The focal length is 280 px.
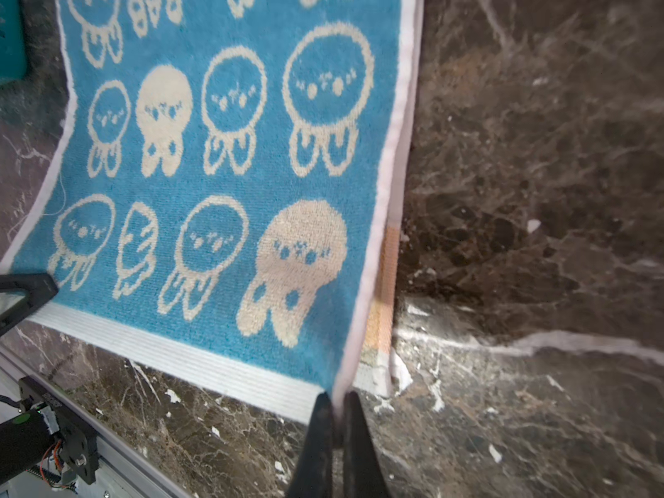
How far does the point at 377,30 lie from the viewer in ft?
0.404

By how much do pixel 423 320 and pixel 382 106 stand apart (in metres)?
0.096

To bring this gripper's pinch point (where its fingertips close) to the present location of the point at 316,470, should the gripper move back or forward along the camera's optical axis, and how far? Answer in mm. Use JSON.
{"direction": "back", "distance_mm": 32}

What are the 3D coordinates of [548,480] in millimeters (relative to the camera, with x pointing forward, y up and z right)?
(121, -96, 96)

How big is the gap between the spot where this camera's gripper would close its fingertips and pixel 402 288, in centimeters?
6.6

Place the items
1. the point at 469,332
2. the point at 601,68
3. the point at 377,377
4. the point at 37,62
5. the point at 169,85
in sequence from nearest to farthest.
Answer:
the point at 601,68 < the point at 469,332 < the point at 377,377 < the point at 169,85 < the point at 37,62

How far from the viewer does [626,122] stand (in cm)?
9.5

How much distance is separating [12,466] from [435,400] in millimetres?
491

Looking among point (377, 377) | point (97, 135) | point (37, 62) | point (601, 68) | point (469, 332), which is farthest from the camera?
point (37, 62)

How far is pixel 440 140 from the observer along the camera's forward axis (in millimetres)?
122

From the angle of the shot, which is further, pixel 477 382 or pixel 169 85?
pixel 169 85

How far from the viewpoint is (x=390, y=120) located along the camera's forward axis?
0.124 meters

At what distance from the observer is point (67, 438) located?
35.8 centimetres

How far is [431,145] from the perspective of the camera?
124mm

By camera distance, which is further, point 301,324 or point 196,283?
point 196,283

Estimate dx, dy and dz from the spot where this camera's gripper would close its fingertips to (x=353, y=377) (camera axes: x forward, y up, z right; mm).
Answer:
(1, 10, 7)

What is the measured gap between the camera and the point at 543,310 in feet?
0.372

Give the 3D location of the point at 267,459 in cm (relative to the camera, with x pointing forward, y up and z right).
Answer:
(20.4, -14.4, -4.7)

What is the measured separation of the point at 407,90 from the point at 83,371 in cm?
44.0

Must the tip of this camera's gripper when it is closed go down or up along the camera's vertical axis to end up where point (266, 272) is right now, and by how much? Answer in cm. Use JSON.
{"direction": "up", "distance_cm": 3.9}

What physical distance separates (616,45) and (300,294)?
5.91 inches

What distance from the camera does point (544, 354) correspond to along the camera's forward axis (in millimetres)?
115

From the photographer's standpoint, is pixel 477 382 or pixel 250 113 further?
pixel 250 113

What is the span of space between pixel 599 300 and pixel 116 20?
0.315 meters

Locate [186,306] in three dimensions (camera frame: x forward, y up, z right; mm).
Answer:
(160, -31, -83)

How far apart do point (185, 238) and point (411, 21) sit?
0.160 metres

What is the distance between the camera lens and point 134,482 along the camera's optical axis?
12.16 inches
